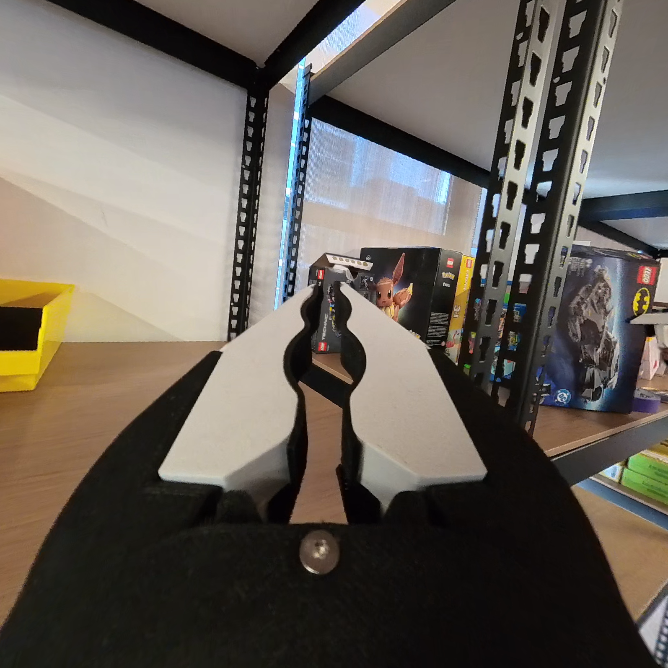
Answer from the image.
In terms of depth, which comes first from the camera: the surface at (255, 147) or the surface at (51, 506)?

the surface at (51, 506)

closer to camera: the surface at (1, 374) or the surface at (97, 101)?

the surface at (1, 374)

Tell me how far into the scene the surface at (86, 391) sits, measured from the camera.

~41.7 cm

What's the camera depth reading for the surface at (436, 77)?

~62.4 cm

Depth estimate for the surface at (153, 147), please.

~62.8 cm

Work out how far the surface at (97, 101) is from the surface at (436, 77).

~62.1 cm

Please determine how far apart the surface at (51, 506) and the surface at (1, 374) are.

~23.3 cm

